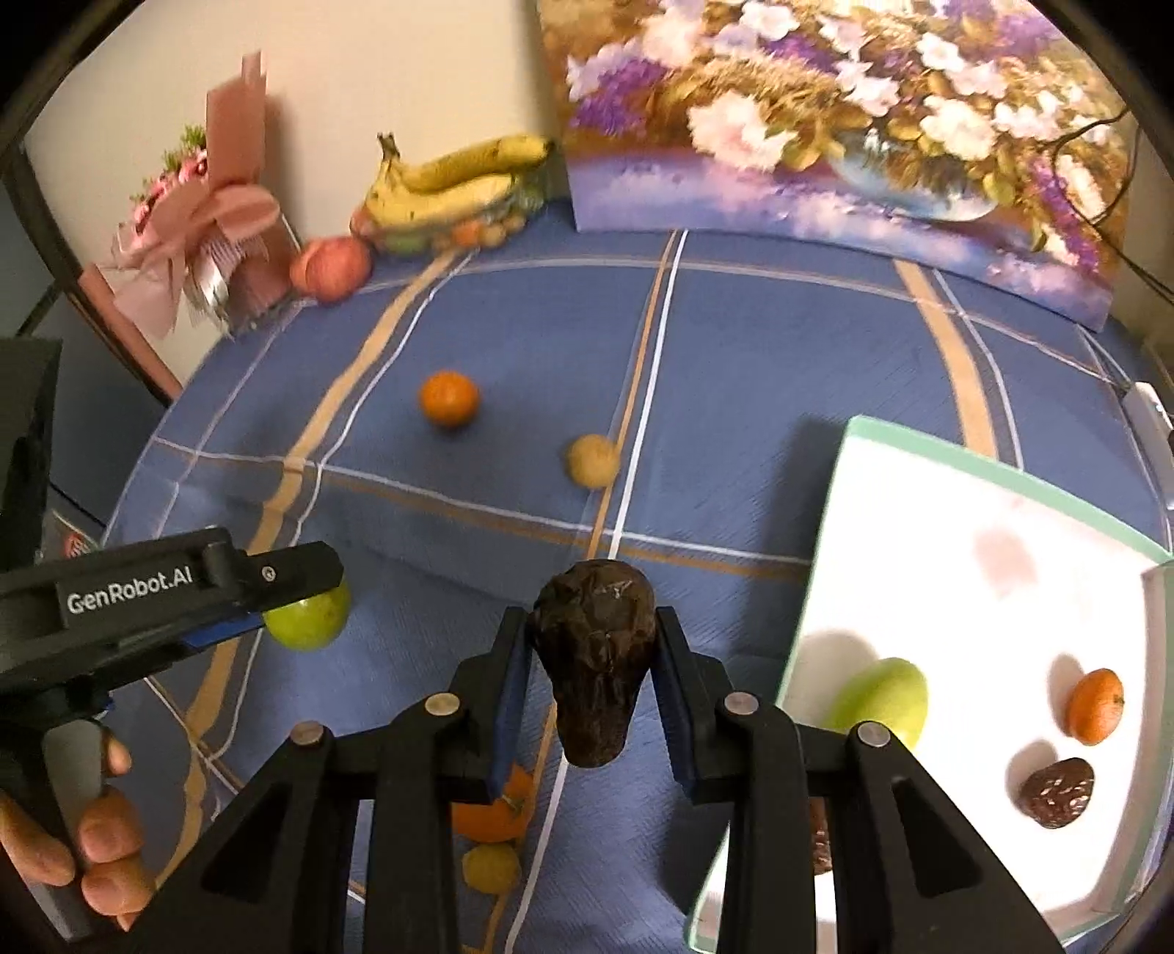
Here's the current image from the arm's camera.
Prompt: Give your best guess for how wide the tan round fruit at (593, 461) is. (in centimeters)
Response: Approximately 2.6 centimeters.

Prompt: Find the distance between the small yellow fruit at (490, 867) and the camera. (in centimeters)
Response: Approximately 12.2 centimeters.

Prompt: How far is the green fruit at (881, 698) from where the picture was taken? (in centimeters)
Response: Approximately 11.6 centimeters.

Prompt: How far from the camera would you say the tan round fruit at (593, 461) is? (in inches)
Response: Approximately 8.1 inches.

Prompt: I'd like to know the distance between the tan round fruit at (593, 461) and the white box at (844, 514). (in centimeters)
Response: Approximately 12.1 centimeters.

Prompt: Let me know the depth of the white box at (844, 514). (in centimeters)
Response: Approximately 18.4 centimeters.

